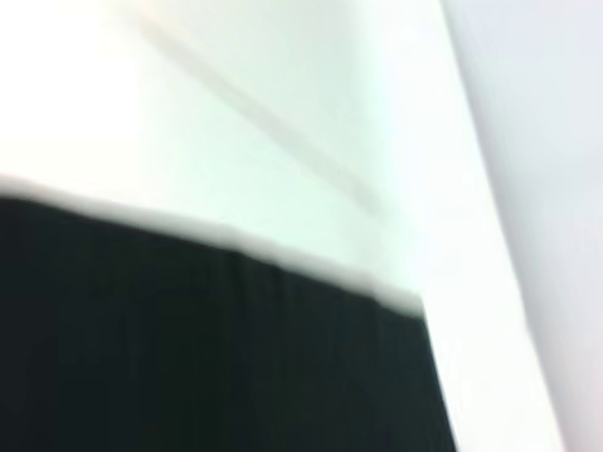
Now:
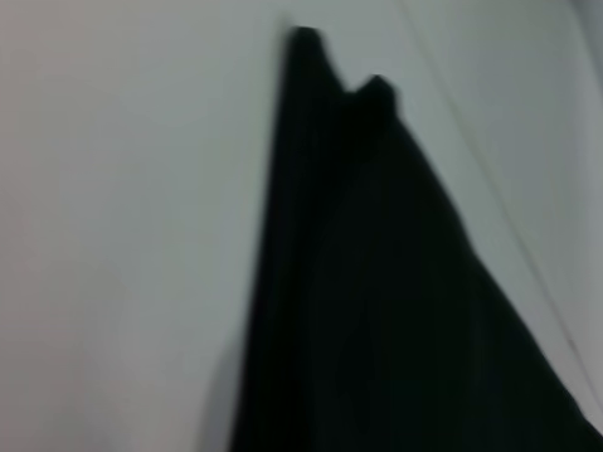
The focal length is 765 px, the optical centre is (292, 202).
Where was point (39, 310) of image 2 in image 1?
out of view
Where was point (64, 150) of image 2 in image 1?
out of view
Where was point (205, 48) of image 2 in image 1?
out of view
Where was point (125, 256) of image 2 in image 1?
out of view
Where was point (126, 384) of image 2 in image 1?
out of view
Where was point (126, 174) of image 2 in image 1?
out of view
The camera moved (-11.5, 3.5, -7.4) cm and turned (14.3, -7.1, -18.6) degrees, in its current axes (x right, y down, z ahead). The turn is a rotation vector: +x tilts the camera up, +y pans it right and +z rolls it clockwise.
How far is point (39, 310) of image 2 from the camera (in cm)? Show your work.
Match in image 1: out of view, so can't triangulate
Estimated depth ~ 17.9 cm
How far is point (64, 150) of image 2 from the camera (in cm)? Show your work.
Match in image 1: out of view, so can't triangulate
Estimated depth ~ 19.7 cm
